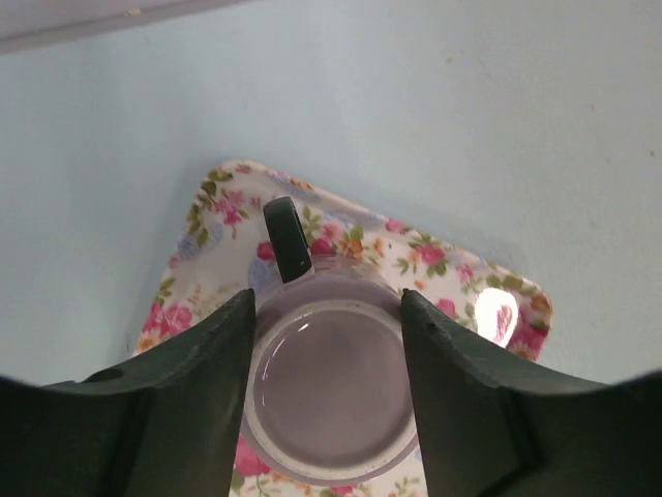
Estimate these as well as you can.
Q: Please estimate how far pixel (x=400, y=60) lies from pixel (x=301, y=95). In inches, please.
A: Approximately 2.4 in.
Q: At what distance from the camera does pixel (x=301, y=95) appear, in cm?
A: Approximately 22.7 cm.
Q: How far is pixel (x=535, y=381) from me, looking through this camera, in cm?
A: Approximately 6.6 cm.
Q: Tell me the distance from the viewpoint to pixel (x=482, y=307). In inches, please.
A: Approximately 9.5 in.
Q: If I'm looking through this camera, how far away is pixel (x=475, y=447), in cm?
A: Approximately 7.7 cm.
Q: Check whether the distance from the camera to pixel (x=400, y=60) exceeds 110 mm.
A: Yes.
